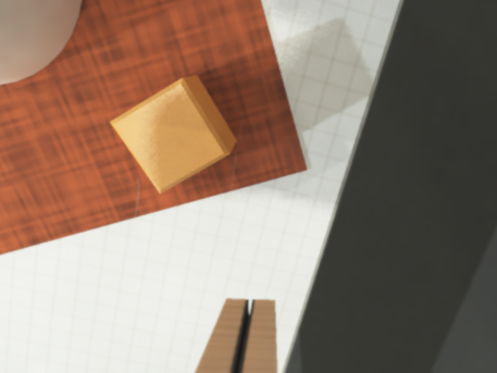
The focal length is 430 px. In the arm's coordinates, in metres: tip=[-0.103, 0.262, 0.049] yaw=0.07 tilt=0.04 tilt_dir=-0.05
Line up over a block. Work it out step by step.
Block: at (175, 133)
Going straight down, the gripper lands at: (263, 206)
Error right in the image ≈ -0.031 m
Error up in the image ≈ 0.038 m
Image right, in the arm's axes = (cos(yaw), sin(yaw)) = (cos(0.07), sin(0.07)) = (0.998, 0.070)
Image up, in the arm's axes = (-sin(yaw), cos(yaw)) = (-0.070, 0.998)
Move = error right × image right + error up × image up = -0.031 × (0.998, 0.070) + 0.038 × (-0.070, 0.998) = (-0.034, 0.036) m
Goal = tip + move = (-0.103, 0.262) + (-0.034, 0.036) = (-0.137, 0.298) m
Length of the move = √((-0.034)² + 0.036²) = 0.050 m
Lined up to begin with (within 0.02 m)? 0.050 ≥ 0.02, so no
